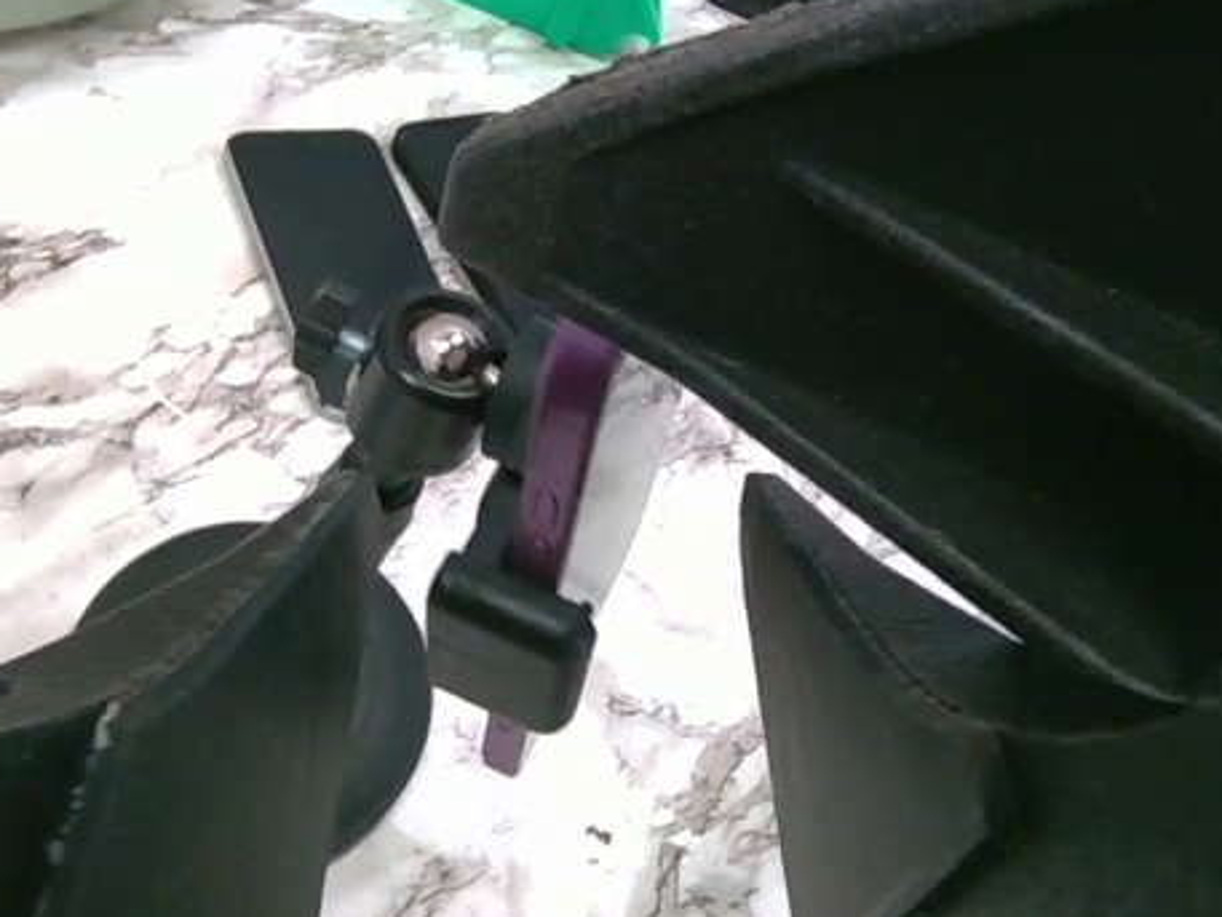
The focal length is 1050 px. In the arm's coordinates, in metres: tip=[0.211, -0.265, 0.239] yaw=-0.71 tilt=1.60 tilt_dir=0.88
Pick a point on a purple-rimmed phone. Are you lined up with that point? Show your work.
Purple-rimmed phone: at (602, 405)
Spot straight below the gripper: (560, 498)
Gap right in the image ~ -0.001 m
Gap up in the image ~ 0.004 m
Image right, in the arm's axes = (cos(yaw), sin(yaw)) = (cos(-0.71), sin(-0.71)) = (0.758, -0.652)
Image up, in the arm's axes = (-sin(yaw), cos(yaw)) = (0.652, 0.758)
Move = gap right * image right + gap up * image up = -0.001 * (0.758, -0.652) + 0.004 * (0.652, 0.758) = (0.002, 0.004) m
Goal = tip + move = (0.211, -0.265) + (0.002, 0.004) = (0.213, -0.261) m
Length of the move = sqrt(0.002**2 + 0.004**2) = 0.004 m
Lined up (within 0.02 m)? 0.004 < 0.02, so yes
